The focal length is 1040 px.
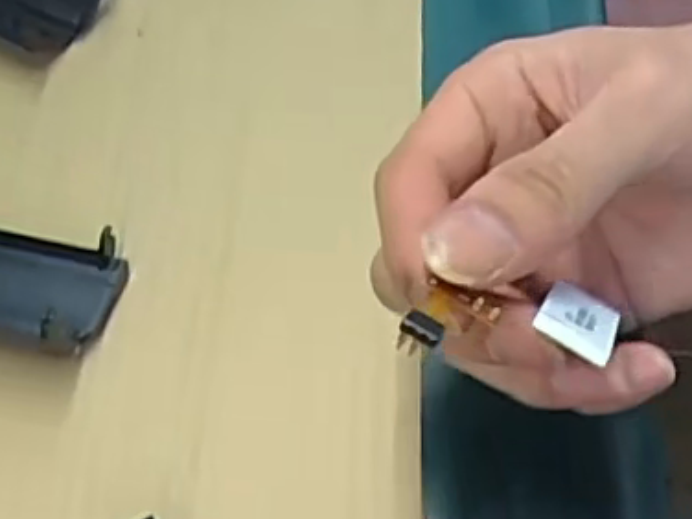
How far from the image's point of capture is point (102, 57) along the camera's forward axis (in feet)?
1.222

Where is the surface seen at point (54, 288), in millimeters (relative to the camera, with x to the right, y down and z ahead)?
(-86, 8, 312)

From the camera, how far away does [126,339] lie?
0.307 metres

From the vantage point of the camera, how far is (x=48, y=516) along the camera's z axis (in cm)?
28.3

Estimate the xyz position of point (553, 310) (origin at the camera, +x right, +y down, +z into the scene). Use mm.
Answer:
(43, 10, 216)

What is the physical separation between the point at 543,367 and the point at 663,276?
0.063 m

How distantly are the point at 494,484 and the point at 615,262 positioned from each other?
7.0 centimetres

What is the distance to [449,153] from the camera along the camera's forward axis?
24.4cm

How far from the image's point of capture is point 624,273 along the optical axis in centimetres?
26.8

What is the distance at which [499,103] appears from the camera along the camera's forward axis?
9.87 inches

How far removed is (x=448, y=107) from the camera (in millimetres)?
250

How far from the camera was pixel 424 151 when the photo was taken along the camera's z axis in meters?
0.240

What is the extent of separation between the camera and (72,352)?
1.001 ft

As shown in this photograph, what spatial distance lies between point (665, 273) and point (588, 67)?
0.059 m

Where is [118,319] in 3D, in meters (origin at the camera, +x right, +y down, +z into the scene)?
(-0.066, 0.017, 0.311)
